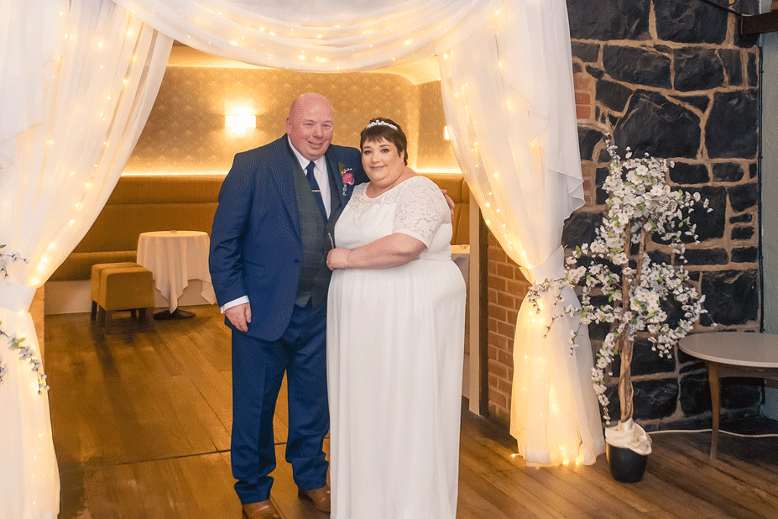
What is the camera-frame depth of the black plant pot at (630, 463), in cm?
371.1
